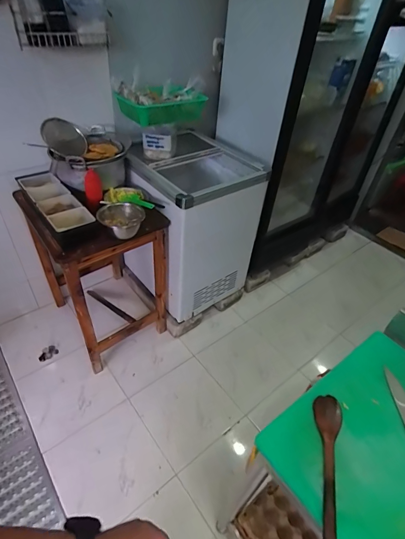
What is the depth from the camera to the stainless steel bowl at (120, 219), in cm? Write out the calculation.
Edge pixels: (96, 217), (145, 217)
Actual span across the view: about 18.9 cm
Span in the image = 145 - 96 = 49 px
Focal length: about 310 px
Distance from the camera = focal length * actual span / span in the image = 310 * 18.9 / 49 = 119.6 cm
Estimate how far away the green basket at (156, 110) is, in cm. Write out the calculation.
Edge pixels: (115, 98), (208, 98)
Actual span across the view: about 39.4 cm
Span in the image = 208 - 115 = 93 px
Distance from the camera = focal length * actual span / span in the image = 310 * 39.4 / 93 = 131.3 cm
